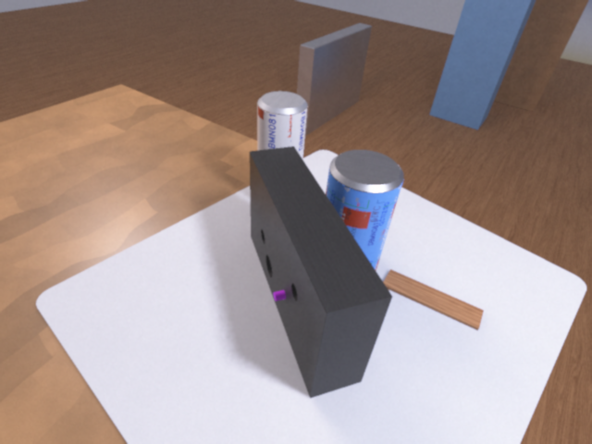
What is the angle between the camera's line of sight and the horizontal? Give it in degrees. 41°
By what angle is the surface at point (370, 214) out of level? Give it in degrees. 90°
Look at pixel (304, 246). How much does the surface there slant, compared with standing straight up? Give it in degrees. 90°
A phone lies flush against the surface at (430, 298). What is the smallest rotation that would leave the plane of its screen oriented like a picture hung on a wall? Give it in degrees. 90°
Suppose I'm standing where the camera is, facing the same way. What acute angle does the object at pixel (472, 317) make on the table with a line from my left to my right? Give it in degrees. 31°
